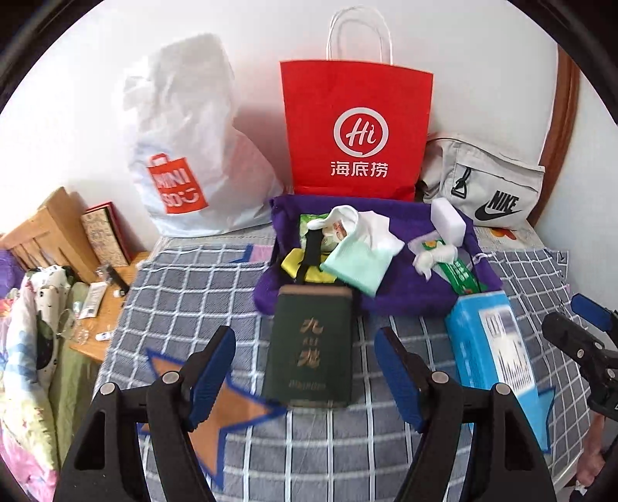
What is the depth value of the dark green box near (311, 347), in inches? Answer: 8.1 in.
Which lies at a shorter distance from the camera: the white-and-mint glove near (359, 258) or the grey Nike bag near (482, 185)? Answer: The white-and-mint glove.
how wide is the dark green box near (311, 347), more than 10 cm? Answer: No.
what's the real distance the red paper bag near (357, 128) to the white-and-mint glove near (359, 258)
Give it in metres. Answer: 0.203 m.
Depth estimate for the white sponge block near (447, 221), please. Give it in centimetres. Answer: 32.0 cm.
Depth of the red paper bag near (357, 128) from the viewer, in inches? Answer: 12.0 in.
